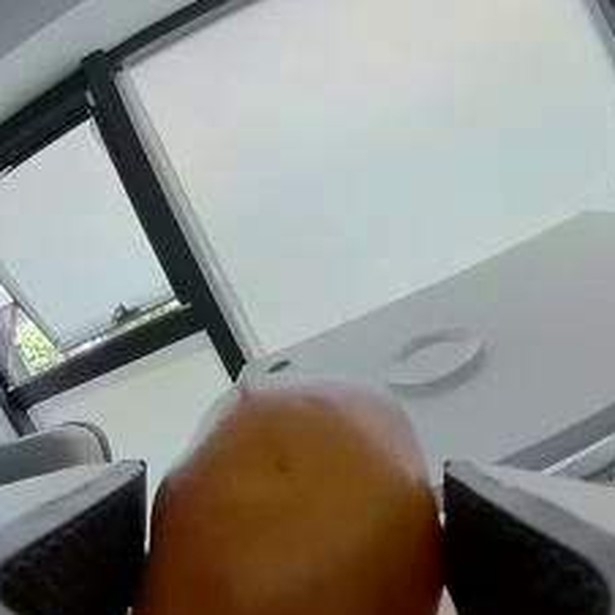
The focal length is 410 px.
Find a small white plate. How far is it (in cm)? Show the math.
Location: (434, 357)
Endpoints: (387, 374), (480, 343)
Span in the image = √((480 − 387)² + (374 − 343)²) = 98 px
True span ≈ 13.8 cm
Depth = focal length × true span / span in the image = 410 × 13.8 / 98 = 57.7 cm
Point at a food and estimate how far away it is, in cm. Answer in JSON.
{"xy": [295, 556], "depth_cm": 7.6}
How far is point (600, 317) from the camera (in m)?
0.437
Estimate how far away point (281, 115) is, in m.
1.214
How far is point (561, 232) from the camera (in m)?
0.781
